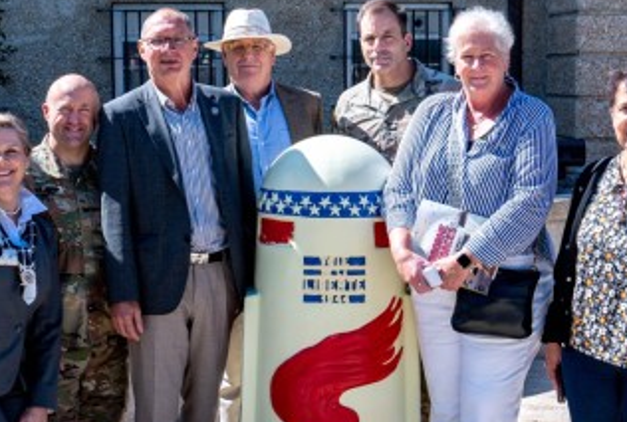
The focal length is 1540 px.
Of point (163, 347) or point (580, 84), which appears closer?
point (163, 347)

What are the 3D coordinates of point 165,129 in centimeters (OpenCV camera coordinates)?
(-55, -30, 576)

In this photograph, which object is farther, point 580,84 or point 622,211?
point 580,84

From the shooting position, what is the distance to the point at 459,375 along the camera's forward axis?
5602 mm

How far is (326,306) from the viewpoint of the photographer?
223 inches

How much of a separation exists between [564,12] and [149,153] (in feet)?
29.2

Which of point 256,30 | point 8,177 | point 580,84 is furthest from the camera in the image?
point 580,84

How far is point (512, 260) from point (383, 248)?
0.51 m

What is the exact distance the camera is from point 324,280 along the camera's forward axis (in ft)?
18.6

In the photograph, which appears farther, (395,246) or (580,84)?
(580,84)

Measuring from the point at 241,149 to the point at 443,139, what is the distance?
0.85 meters

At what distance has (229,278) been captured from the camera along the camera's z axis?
590cm

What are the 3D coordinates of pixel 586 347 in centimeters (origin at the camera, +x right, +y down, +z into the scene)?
(93, 47, 523)

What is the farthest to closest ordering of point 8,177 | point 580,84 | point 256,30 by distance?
point 580,84
point 256,30
point 8,177

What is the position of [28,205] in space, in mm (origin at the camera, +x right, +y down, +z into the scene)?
(-963, -20, 5220)

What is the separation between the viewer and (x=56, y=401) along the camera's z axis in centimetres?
534

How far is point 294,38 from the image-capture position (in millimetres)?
14355

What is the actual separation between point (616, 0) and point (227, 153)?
852cm

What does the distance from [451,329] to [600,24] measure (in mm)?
8626

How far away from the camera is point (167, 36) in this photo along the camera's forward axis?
5785 mm

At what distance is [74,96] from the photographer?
5.64 metres

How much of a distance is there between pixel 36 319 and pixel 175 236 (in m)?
0.67

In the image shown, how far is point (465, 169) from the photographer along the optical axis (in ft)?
18.0
